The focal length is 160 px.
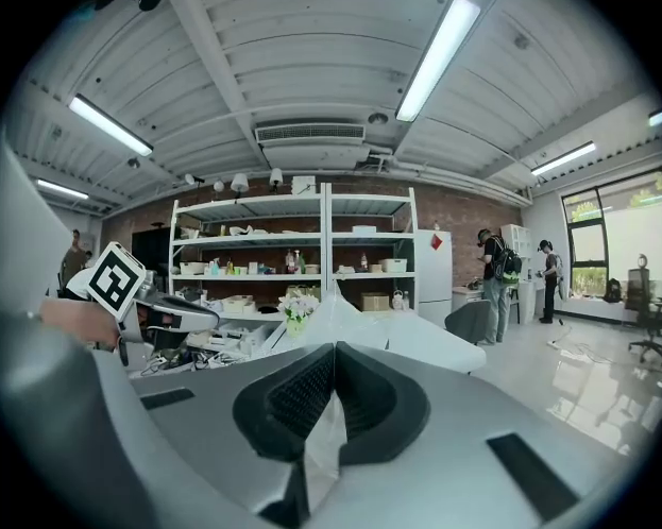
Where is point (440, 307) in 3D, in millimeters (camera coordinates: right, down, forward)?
(1304, 514, 1666)

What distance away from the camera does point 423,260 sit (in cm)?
166.3

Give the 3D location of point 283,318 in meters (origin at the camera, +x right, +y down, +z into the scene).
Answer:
(-0.485, 0.543, 1.553)

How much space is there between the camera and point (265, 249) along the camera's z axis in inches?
85.23

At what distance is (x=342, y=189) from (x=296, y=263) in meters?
1.359

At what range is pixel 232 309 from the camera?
1577mm

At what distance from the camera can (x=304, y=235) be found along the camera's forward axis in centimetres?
156.4

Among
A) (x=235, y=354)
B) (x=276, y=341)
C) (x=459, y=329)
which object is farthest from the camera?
(x=235, y=354)

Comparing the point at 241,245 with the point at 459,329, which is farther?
the point at 241,245

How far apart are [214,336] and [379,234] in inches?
88.81

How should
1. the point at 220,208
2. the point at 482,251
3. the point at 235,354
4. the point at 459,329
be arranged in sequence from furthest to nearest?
the point at 482,251
the point at 220,208
the point at 235,354
the point at 459,329

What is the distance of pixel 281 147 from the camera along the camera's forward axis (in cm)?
166.3

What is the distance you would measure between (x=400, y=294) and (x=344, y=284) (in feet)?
2.484

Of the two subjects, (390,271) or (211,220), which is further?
(211,220)

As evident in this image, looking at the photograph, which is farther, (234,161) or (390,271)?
(234,161)

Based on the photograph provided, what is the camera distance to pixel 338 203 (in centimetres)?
179.4

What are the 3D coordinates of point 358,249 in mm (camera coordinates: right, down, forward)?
(384, -215, 2212)

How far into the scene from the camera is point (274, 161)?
1.904 metres

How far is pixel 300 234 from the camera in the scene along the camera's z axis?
5.140 feet

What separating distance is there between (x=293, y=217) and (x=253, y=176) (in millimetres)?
949

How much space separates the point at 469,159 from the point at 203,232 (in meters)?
4.189

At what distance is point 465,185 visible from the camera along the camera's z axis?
6.764ft

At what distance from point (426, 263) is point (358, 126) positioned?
1.735 m
